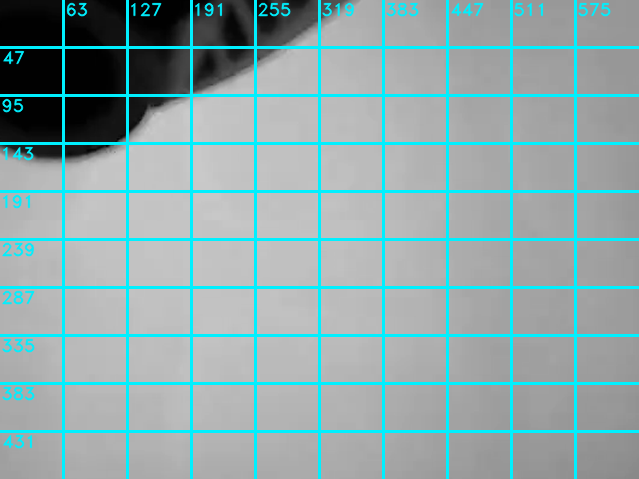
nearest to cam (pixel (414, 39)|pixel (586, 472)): Pixel (414, 39)
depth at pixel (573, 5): 0.200 metres
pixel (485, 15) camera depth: 0.201 metres
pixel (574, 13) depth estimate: 0.201 metres
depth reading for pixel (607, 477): 0.256 metres
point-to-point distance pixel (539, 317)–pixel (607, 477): 0.092 metres
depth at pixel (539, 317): 0.234 metres
